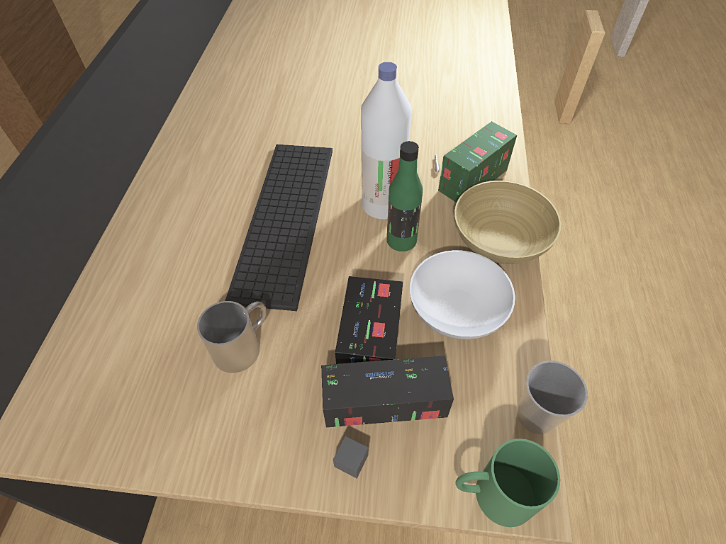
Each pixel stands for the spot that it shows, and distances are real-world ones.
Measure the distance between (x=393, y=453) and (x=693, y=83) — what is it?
263.4cm

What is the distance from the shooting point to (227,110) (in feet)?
4.123

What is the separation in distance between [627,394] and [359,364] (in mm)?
1136

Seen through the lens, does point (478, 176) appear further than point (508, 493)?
Yes

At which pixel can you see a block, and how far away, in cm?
[351, 457], 71.3 cm

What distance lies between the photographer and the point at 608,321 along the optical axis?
1682mm

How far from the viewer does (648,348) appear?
63.83 inches

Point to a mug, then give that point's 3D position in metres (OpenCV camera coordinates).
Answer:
(227, 329), at (-0.231, 0.097, 0.860)

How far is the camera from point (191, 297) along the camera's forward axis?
923 mm

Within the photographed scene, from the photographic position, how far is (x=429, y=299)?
0.908 meters

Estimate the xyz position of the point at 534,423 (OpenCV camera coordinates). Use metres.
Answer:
(0.250, 0.221, 0.735)

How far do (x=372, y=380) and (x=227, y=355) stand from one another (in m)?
0.230

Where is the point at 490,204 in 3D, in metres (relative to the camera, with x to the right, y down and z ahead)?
(0.258, -0.137, 1.026)

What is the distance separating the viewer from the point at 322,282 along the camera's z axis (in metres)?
0.939

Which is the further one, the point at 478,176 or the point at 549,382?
the point at 478,176

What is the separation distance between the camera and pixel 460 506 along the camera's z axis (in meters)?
0.708

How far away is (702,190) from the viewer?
6.705 feet

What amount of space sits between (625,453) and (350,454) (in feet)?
3.503

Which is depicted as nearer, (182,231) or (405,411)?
(405,411)
